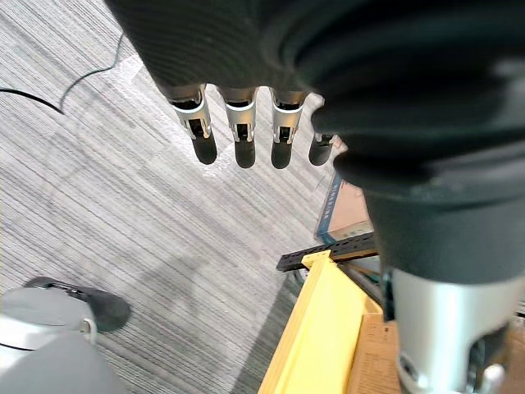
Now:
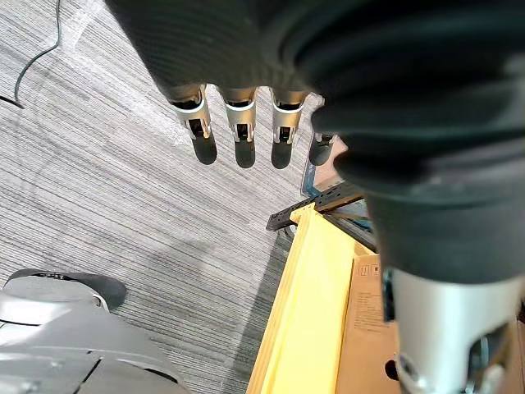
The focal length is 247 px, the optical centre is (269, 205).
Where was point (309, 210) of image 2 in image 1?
[323, 257]
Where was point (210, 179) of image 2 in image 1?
[229, 212]
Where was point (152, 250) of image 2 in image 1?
[162, 275]
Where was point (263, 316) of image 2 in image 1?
[261, 362]
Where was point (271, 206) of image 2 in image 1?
[284, 246]
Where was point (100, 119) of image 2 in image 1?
[141, 146]
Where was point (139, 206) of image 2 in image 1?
[160, 230]
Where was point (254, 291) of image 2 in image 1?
[255, 333]
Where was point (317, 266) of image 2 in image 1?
[325, 317]
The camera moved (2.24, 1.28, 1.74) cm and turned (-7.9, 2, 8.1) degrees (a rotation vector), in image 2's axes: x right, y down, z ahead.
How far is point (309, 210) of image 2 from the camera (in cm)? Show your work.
Same point in image 1: (323, 257)
Lens distortion: small
With the camera's turn undone = (323, 257) rotated by (7.9, -2, -8.1) degrees = (317, 215)
Disparity in x = 317 - 309 = 8 px, too small to triangulate
Estimated depth ≈ 59.7 cm
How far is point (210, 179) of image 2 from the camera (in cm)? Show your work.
Same point in image 1: (229, 212)
Lens distortion: small
With the camera's turn undone = (229, 212) rotated by (7.9, -2, -8.1) degrees = (219, 184)
Disparity in x = 219 - 210 = 9 px, too small to triangulate
Estimated depth ≈ 68.0 cm
